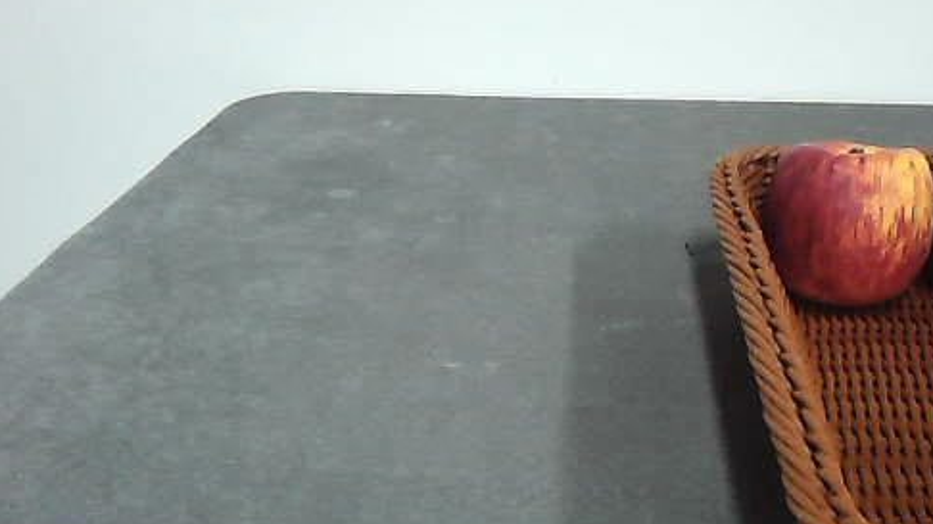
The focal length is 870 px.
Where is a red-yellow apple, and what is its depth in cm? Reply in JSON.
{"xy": [851, 206], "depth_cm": 35.5}
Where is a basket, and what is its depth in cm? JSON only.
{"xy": [884, 398], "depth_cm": 33.4}
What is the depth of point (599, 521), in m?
0.29
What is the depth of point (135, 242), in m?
0.47
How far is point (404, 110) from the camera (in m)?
0.68
